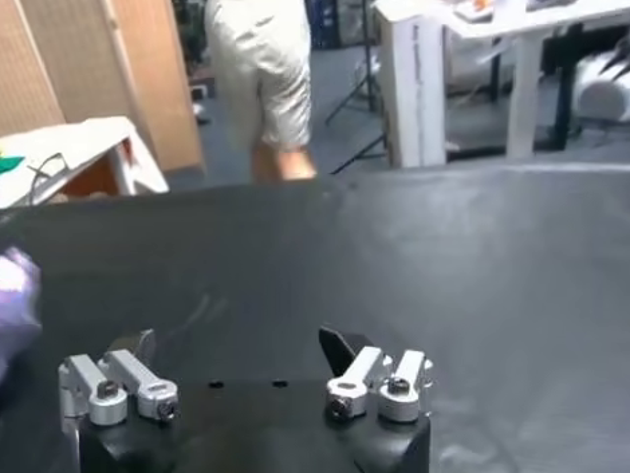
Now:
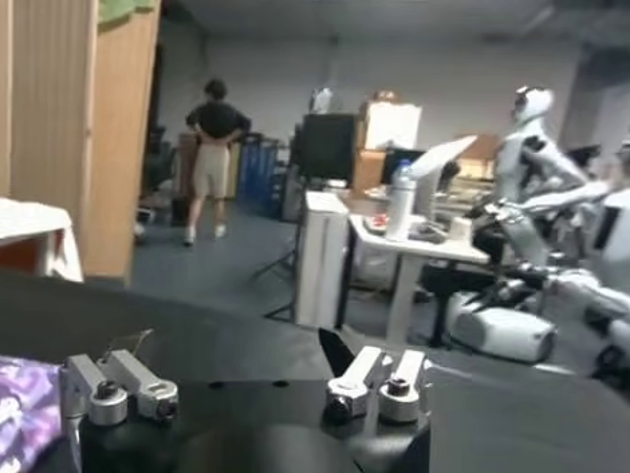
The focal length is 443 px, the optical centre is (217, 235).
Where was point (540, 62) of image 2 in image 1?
out of view
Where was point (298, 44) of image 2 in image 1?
out of view
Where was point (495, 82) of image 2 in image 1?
out of view
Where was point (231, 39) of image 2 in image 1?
out of view
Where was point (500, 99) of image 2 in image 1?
out of view
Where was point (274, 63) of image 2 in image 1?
out of view
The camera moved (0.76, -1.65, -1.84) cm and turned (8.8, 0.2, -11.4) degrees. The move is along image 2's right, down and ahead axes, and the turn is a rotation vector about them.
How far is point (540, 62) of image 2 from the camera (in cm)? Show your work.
Same point in image 1: out of view, so can't triangulate
Depth ≈ 516.4 cm
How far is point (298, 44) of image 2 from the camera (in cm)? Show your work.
Same point in image 1: out of view, so can't triangulate
Depth ≈ 577.4 cm
